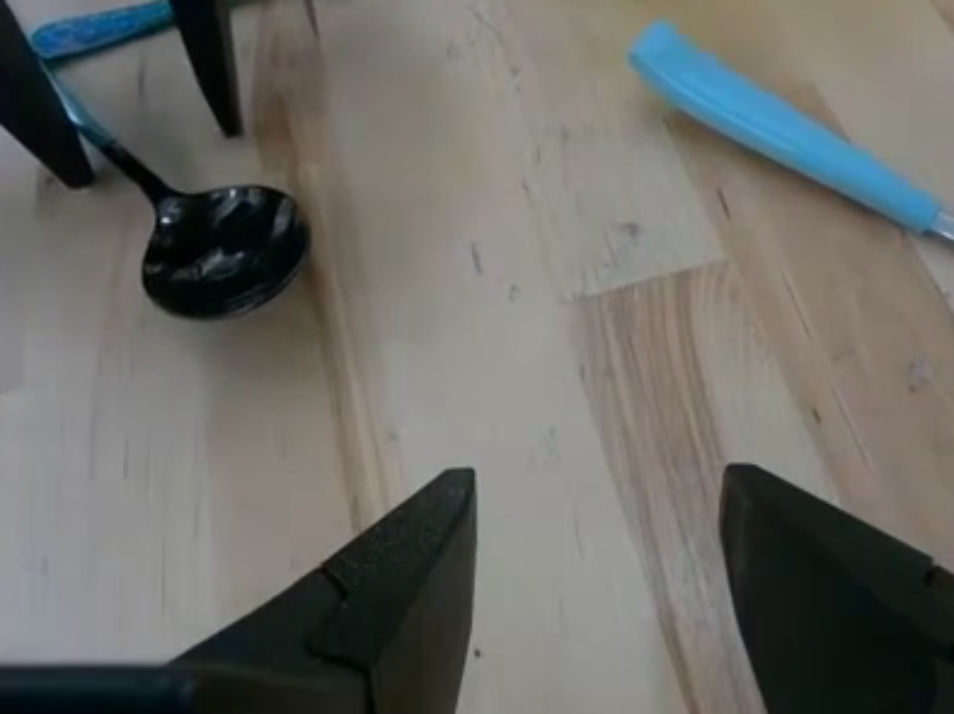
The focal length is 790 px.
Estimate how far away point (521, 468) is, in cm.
17.2
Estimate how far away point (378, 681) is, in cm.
6.2
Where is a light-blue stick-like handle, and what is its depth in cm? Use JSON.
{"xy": [708, 90], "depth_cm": 20.1}
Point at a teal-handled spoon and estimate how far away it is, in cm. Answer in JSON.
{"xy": [73, 37], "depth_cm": 24.7}
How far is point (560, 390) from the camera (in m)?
0.179
